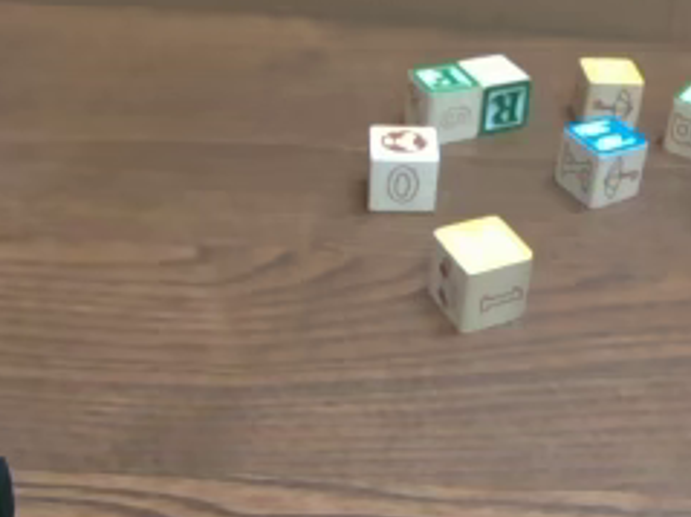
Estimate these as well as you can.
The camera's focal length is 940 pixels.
Which one is less deep in the scene, point 672,327 or point 628,486? Reply in plain English.
=> Point 628,486 is closer to the camera.
Compute the depth of point 481,515 in camera coordinates. (Unit: centimeters) Reply in plain English.
=> The depth is 30 centimetres.
What depth does the camera see point 478,483 at? (Unit: centimeters) Reply in plain English.
=> 30 centimetres from the camera.
Could you tell me how far apart point 250,466 and point 478,483 really are? (Unit: centimeters) Reply in plain English.
=> 7 centimetres
